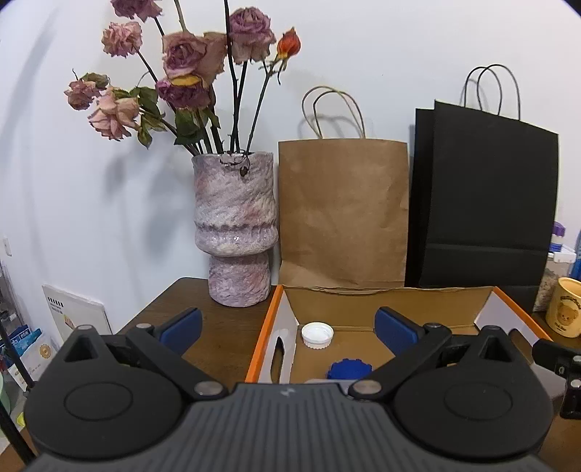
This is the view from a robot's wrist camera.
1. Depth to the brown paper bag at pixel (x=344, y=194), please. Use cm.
40.1 cm.
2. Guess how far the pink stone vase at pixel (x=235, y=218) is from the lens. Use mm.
373 mm.
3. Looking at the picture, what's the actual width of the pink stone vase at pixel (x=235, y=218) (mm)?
125 mm.
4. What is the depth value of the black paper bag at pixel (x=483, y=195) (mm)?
314 mm.
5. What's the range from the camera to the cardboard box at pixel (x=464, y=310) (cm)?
34.2 cm.
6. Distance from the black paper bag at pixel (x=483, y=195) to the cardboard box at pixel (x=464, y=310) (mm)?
174 mm.
